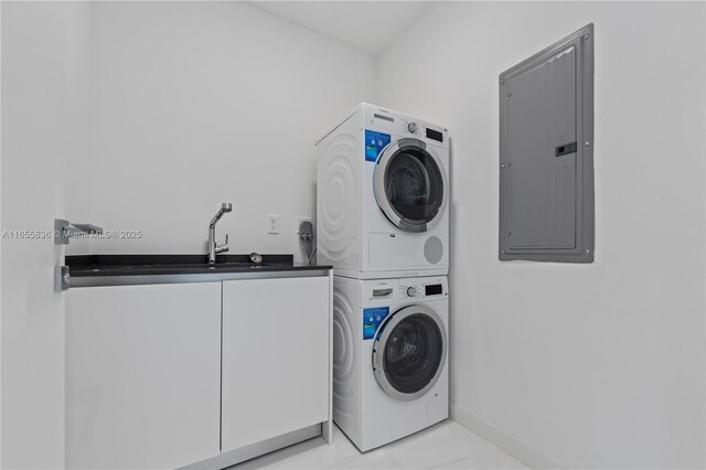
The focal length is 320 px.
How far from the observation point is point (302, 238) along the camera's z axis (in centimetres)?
227

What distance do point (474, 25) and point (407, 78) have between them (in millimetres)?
591

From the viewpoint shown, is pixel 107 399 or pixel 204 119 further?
pixel 204 119

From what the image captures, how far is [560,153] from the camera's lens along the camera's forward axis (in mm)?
1371

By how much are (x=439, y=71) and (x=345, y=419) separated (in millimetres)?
2115

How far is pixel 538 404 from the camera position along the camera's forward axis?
145 centimetres

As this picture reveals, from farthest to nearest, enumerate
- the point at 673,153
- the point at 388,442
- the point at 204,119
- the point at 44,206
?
the point at 204,119, the point at 388,442, the point at 673,153, the point at 44,206

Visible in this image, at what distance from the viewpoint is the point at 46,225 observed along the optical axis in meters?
0.78

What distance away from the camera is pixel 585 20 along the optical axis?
1.31m

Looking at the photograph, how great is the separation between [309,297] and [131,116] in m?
1.40

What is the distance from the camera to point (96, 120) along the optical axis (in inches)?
66.8

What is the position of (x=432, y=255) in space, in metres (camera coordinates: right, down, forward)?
(0.45, 0.12, 1.83)

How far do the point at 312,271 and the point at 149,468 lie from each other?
0.98m

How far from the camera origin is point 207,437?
4.35 ft

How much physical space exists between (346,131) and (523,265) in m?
1.12

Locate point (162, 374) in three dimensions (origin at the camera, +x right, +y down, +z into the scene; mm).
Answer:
(-730, 536, 1242)

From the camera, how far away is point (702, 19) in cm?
102

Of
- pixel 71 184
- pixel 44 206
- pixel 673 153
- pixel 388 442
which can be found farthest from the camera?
pixel 388 442

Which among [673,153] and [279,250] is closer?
[673,153]

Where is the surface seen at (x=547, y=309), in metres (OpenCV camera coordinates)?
(0.86, 0.33, 1.43)

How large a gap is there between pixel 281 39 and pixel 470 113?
4.64 ft

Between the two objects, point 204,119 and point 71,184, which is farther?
point 204,119

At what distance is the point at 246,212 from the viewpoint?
2.09 meters
